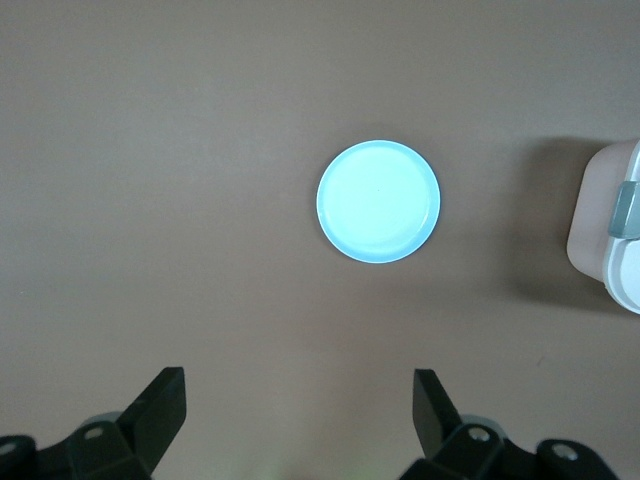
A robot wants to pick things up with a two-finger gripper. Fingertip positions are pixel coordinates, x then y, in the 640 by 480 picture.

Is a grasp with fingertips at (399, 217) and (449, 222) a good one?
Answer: Yes

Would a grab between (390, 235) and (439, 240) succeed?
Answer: No

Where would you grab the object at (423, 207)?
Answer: [[407, 214], [441, 222]]

